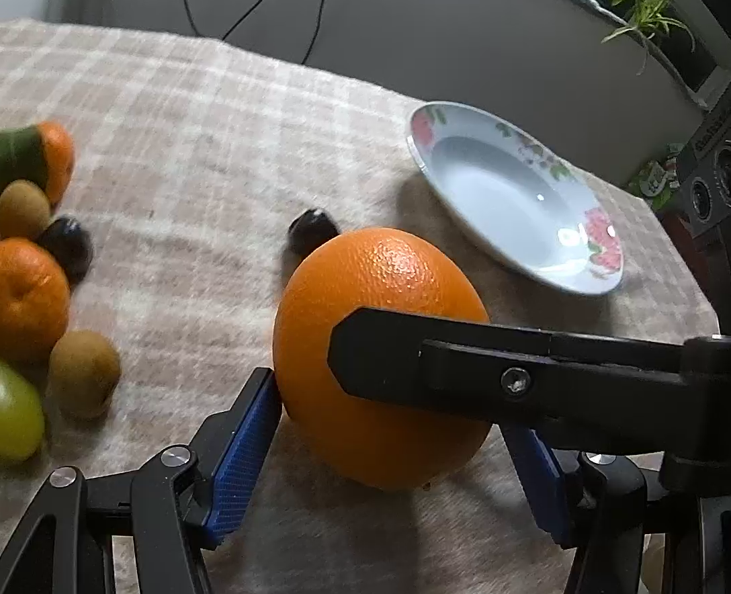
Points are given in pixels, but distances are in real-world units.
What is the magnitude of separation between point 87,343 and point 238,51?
27.5 cm

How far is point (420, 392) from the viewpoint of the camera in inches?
2.96

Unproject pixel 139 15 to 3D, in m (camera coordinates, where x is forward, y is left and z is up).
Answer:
(0.427, 0.336, 0.394)

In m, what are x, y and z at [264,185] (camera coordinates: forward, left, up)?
(0.205, 0.053, 0.058)

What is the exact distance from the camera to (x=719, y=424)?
35mm

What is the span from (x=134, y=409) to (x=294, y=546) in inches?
2.68

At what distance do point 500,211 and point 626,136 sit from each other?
28.31 inches

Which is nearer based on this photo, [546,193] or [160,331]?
[160,331]

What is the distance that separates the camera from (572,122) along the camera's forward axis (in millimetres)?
696

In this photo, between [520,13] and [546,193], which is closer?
[546,193]

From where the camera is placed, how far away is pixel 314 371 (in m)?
0.098

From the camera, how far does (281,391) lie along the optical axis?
10.7 cm

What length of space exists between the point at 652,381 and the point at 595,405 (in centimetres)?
1.0

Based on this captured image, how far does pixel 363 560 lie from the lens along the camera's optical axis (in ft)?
0.387

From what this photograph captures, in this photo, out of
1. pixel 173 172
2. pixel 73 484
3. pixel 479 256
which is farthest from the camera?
pixel 479 256

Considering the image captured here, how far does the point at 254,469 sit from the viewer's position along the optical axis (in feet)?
0.308

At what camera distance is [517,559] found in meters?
0.134
